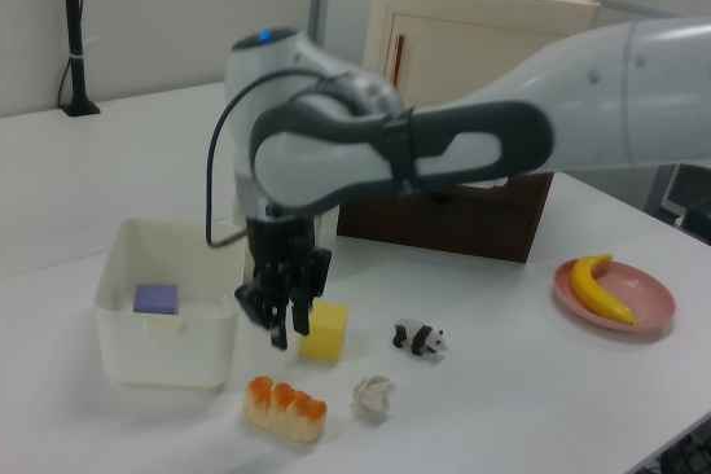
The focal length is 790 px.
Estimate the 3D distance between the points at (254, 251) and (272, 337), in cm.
11.7
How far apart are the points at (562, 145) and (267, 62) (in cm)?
28.5
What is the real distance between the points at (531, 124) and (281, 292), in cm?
37.6
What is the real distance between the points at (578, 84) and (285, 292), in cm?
40.6
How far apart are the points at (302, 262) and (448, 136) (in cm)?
32.0
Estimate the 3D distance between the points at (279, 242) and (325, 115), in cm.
20.6
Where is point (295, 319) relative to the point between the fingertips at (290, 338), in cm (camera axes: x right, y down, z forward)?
0.6, -2.3, 0.6
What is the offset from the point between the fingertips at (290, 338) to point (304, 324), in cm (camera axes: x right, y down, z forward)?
1.7, -1.7, -0.3
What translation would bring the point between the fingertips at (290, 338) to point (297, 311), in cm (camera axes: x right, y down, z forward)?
0.8, -3.3, -0.3
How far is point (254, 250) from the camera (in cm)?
86.3
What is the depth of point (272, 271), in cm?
86.9
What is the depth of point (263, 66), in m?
0.742
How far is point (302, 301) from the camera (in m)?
0.935
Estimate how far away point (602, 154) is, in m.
0.609
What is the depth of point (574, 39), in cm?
62.3
